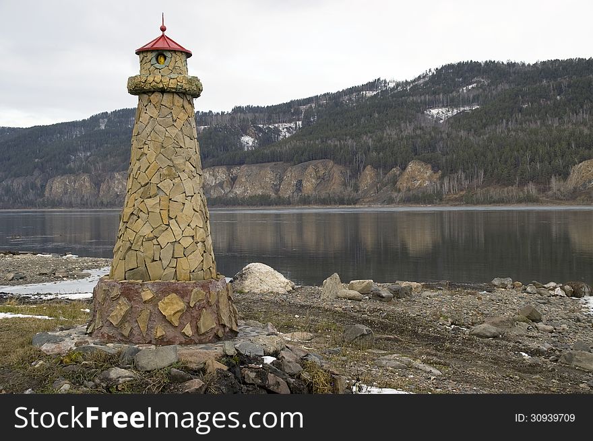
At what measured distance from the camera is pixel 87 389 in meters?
7.26

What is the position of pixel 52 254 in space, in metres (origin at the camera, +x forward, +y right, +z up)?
(44.59, -18.95, -2.67)

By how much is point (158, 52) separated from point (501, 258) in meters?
34.5

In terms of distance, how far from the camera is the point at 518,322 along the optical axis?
16.2 m

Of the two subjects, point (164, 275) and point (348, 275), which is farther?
point (348, 275)

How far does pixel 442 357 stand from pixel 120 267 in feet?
22.5

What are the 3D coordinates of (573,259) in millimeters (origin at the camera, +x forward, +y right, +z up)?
(37250, 18015, -2539)

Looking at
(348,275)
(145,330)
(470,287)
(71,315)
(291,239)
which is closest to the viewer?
(145,330)

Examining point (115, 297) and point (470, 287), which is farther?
point (470, 287)

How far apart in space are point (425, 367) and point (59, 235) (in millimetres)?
69793

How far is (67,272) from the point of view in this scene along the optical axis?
3200 centimetres

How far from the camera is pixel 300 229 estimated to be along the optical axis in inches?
2837

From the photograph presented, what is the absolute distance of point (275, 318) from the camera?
16.5 metres

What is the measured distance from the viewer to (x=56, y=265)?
3625 cm

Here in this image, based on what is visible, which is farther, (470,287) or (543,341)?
(470,287)

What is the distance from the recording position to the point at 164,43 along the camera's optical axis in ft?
31.8

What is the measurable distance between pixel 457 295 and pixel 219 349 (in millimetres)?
16096

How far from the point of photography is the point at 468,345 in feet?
45.3

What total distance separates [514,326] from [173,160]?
10624mm

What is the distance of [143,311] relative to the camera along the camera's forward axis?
8.99 meters

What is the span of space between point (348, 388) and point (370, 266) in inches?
1143

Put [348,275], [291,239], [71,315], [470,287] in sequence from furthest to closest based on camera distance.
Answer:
[291,239] > [348,275] > [470,287] > [71,315]
